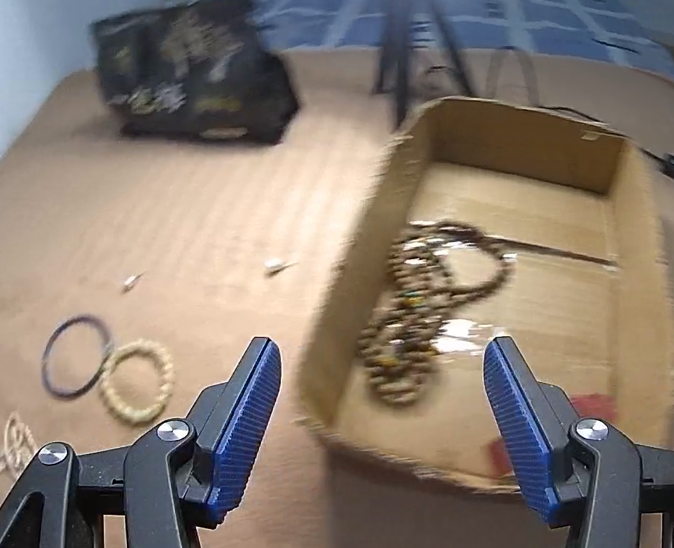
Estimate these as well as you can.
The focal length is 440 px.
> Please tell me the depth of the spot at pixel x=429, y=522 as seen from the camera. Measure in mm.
196
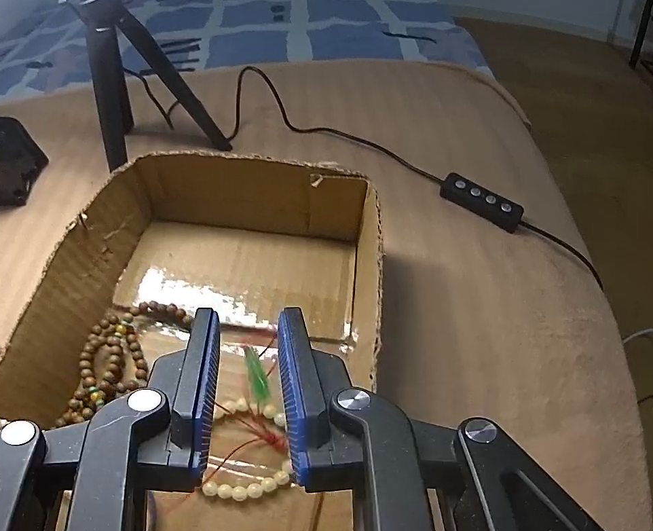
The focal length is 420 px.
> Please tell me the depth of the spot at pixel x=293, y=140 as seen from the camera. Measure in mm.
366
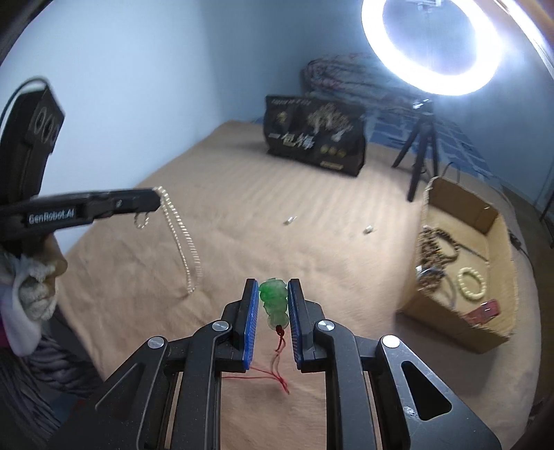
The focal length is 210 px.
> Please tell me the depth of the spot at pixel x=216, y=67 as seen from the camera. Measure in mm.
534
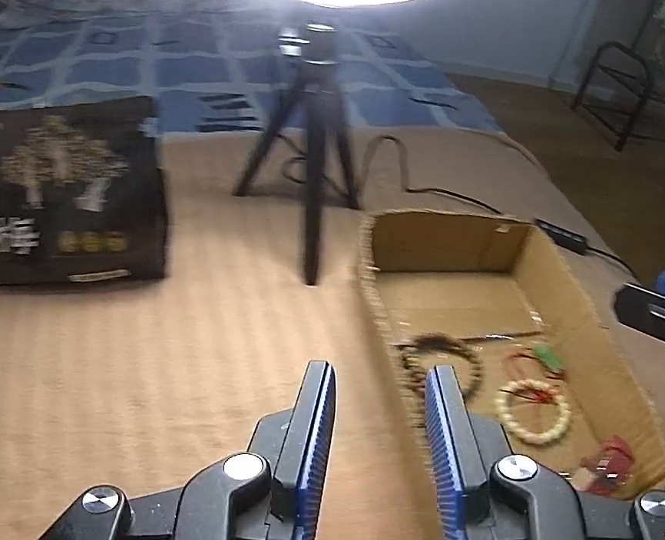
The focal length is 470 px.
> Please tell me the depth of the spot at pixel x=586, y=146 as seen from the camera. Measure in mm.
1539
